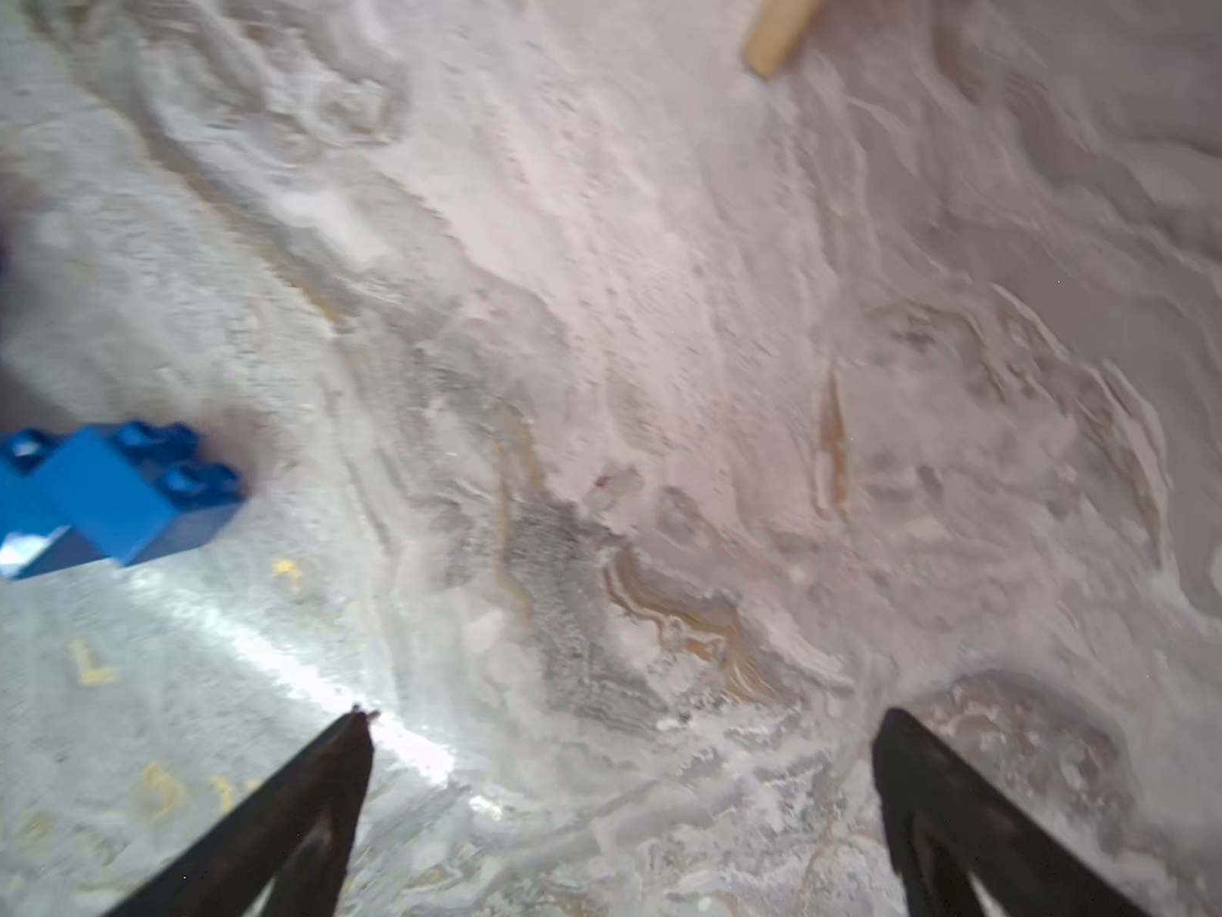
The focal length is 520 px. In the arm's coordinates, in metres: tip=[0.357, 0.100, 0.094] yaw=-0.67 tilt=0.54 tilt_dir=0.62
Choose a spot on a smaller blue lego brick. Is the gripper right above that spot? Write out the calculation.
Smaller blue lego brick: pixel (148, 501)
Spot straight below the gripper: (577, 616)
Gap right in the image ≈ -0.116 m
Gap up in the image ≈ 0.038 m
Image right, in the arm's axes = (cos(yaw), sin(yaw)) = (cos(-0.67), sin(-0.67)) = (0.784, -0.621)
Image up, in the arm's axes = (-sin(yaw), cos(yaw)) = (0.621, 0.784)
Move = gap right × image right + gap up × image up = -0.116 × (0.784, -0.621) + 0.038 × (0.621, 0.784) = (-0.067, 0.102) m
Goal = tip + move = (0.357, 0.100) + (-0.067, 0.102) = (0.290, 0.202) m
Distance to move = √((-0.067)² + 0.102²) = 0.122 m
Lined up (within 0.02 m)? 0.122 ≥ 0.02, so no
